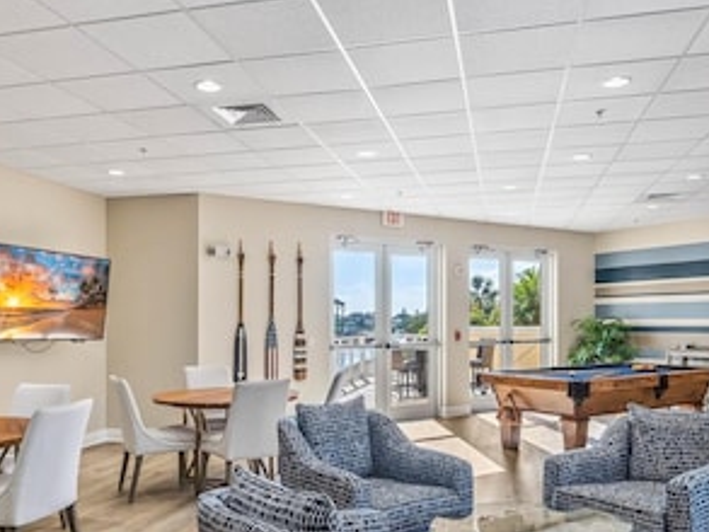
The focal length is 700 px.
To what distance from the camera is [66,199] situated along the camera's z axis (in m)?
6.90

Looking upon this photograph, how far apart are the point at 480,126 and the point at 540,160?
122 cm

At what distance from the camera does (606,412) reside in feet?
18.1

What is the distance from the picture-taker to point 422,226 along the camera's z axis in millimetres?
9143

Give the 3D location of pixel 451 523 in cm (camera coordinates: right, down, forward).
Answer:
(40, 107, 282)

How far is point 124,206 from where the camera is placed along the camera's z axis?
749 centimetres

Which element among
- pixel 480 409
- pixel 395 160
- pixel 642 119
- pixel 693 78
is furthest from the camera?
pixel 480 409

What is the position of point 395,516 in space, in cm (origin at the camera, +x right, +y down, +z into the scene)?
(19, 115, 313)

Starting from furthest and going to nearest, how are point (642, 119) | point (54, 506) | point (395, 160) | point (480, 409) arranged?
point (480, 409), point (395, 160), point (642, 119), point (54, 506)

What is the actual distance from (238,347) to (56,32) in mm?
4501

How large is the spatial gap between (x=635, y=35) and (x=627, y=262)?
25.2 ft

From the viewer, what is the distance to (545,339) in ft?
34.0

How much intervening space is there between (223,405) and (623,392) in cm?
320

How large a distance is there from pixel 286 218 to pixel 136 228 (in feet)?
5.40

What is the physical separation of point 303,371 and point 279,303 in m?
0.82

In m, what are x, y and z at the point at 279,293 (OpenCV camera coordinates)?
(-0.85, 0.33, 7.87)

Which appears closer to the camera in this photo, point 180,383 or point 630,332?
point 180,383

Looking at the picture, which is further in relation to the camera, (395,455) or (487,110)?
(487,110)

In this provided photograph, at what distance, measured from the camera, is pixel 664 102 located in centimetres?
450

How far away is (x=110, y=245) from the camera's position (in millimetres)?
7484

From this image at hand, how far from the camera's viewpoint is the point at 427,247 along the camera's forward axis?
9272 millimetres

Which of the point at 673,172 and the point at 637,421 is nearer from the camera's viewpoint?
the point at 637,421

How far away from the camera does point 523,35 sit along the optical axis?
3.46 metres
